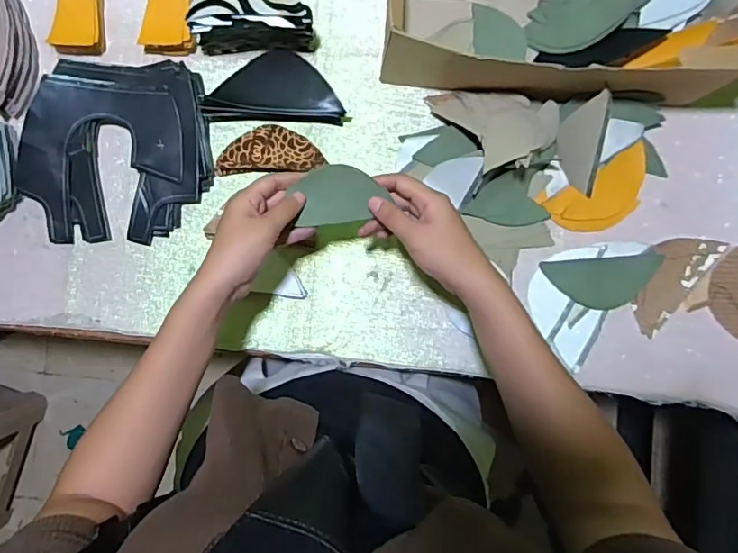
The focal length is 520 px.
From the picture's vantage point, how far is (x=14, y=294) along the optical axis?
52.7 centimetres

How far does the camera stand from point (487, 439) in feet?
1.882

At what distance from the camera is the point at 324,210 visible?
462 millimetres

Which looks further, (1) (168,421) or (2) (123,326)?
(2) (123,326)

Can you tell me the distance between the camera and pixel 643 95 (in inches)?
21.57

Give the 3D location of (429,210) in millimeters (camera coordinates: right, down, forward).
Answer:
(46, -55, 442)

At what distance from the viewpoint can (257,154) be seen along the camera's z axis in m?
0.538

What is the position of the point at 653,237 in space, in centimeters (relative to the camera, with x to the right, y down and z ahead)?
(27.6, -4.0, 57.4)

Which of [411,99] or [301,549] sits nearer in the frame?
[301,549]

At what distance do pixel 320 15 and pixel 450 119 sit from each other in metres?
0.186

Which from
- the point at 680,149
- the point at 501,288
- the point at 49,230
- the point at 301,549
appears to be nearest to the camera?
the point at 301,549

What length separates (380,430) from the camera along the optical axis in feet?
1.047

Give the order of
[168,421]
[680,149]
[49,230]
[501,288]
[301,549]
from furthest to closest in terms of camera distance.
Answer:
[680,149] > [49,230] > [501,288] > [168,421] > [301,549]

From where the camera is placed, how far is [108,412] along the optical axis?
0.372 m

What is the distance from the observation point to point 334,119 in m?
0.554

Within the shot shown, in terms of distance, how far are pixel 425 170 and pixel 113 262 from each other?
351 mm

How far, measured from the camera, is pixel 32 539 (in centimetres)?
28.2

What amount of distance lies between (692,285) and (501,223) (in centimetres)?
19.2

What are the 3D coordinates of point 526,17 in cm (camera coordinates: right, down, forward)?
(15.9, -27.1, 57.3)

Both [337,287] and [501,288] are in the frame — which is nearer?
[501,288]

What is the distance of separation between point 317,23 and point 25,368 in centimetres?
114.1

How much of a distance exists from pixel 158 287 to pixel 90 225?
102 millimetres

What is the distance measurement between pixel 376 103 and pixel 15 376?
1.166 metres
